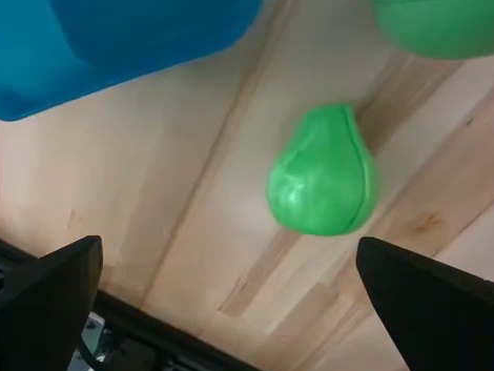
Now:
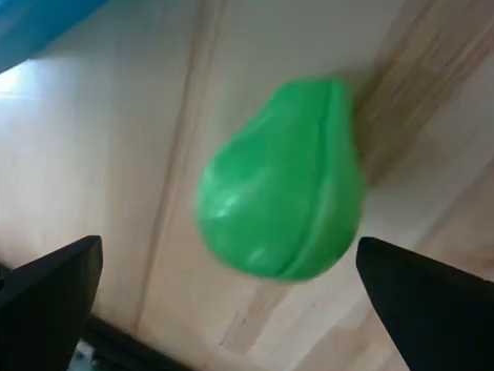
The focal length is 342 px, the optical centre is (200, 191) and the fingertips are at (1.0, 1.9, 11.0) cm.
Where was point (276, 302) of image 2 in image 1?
[275, 266]
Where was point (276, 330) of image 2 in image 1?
[270, 291]
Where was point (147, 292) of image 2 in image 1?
[162, 268]
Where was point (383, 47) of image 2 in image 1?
[369, 90]
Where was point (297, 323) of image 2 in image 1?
[288, 282]
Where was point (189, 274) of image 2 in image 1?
[204, 250]
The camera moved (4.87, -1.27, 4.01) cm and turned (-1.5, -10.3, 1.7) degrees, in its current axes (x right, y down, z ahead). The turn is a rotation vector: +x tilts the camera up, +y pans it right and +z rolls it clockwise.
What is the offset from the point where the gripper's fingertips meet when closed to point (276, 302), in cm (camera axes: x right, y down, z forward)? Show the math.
In image 1: (275, 266)
Lens distortion: small
Without the rotation = (275, 266) rotated by (1.5, 10.3, -1.7) degrees = (344, 257)
Parallax in x = 344 - 276 = 68 px
Pixels from centre = 344 - 200 = 144 px
Depth = (focal length * move right - pixels from centre * move ahead) / parallax = (342 * 4.87 - 144 * 4.01) / 68 = (1665.54 - 577.44) / 68 = 1088.1 / 68 = 16.0 cm
Right of the camera = (x - centre x) * depth / focal length = (276 - 200) * 16.0 / 342 = 3.6 cm
Down from the camera = (y - centre y) * depth / focal length = (302 - 191) * 16.0 / 342 = 5.2 cm
From the fingertips = (right, down, depth) - fingertips = (3.6, 5.2, 16.0) - (1.0, 1.9, 11.0) = (2.6, 3.3, 5.0) cm
Is that point where the fingertips would close? no
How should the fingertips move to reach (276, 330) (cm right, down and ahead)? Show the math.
In image 1: (270, 291)
Lens distortion: small
Without the rotation = (270, 291) rotated by (1.5, 10.3, -1.7) degrees = (339, 283)
Parallax in x = 339 - 276 = 63 px
Pixels from centre = 339 - 200 = 139 px
Depth = (focal length * move right - pixels from centre * move ahead) / parallax = (342 * 4.87 - 139 * 4.01) / 63 = (1665.54 - 557.39) / 63 = 1108.15 / 63 = 17.6 cm
Right of the camera = (x - centre x) * depth / focal length = (276 - 200) * 17.6 / 342 = 3.9 cm
Down from the camera = (y - centre y) * depth / focal length = (330 - 191) * 17.6 / 342 = 7.2 cm
From the fingertips = (right, down, depth) - fingertips = (3.9, 7.2, 17.6) - (1.0, 1.9, 11.0) = (2.9, 5.3, 6.6) cm
Is that point where the fingertips would close? no
